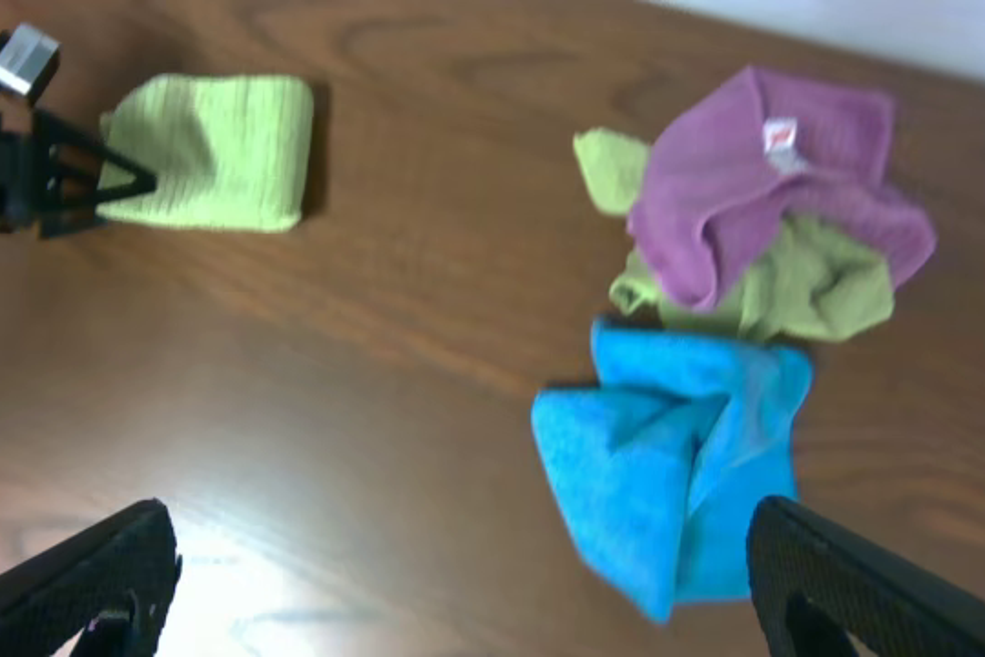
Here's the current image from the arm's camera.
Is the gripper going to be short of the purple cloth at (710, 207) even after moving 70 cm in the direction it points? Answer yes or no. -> No
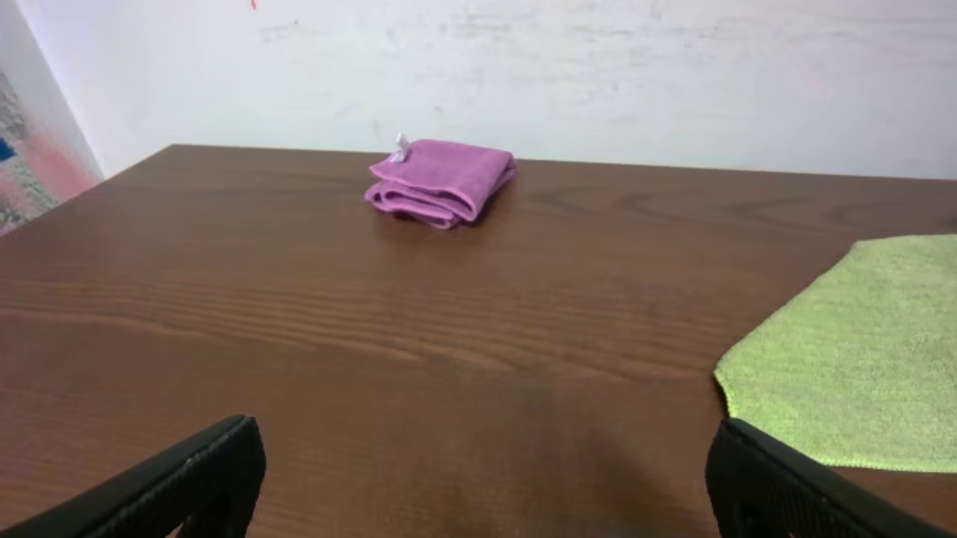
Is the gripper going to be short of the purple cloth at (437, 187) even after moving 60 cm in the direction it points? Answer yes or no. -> No
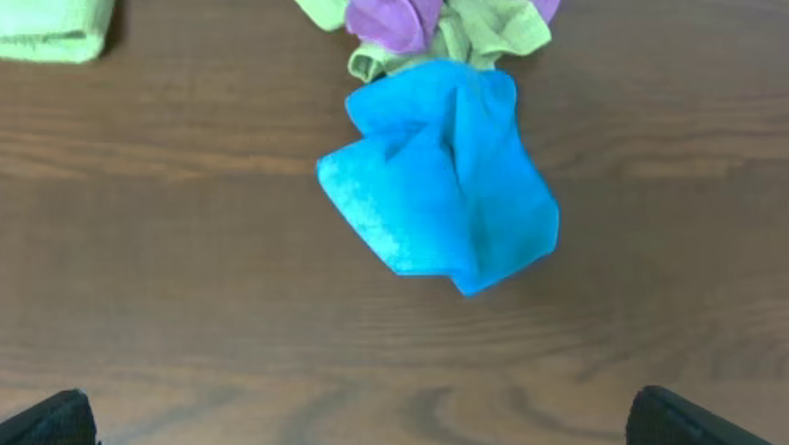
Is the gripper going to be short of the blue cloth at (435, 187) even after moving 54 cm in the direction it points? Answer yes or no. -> No
